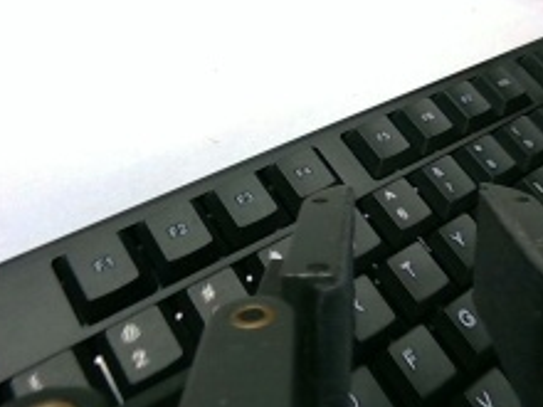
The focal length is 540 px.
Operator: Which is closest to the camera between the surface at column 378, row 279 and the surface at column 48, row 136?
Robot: The surface at column 378, row 279
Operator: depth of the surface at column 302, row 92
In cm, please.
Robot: 20.2 cm
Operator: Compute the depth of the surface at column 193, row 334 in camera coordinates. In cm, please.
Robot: 13.2 cm
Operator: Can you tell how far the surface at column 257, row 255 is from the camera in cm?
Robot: 13.9 cm
